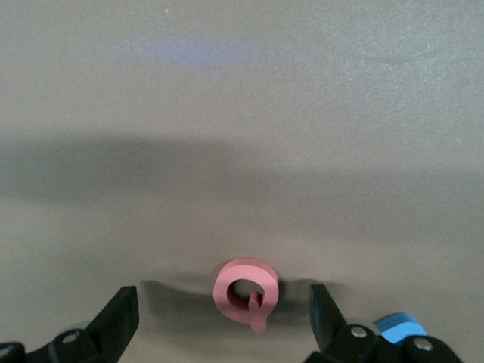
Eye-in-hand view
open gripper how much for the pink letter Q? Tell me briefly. 1.3 inches, roughly.
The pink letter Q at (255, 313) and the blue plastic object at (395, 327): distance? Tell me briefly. roughly 2.7 inches
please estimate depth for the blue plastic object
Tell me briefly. Roughly 5.6 inches.
